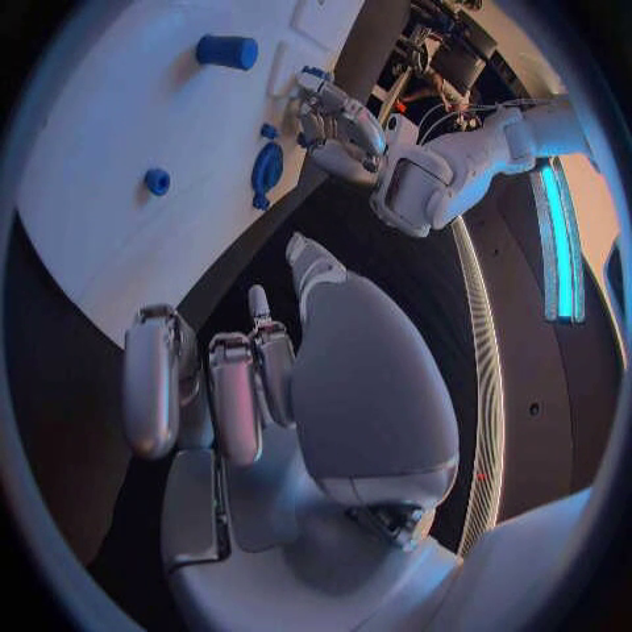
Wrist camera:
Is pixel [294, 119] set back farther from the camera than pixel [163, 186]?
yes

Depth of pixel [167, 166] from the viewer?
8.4 cm or so.

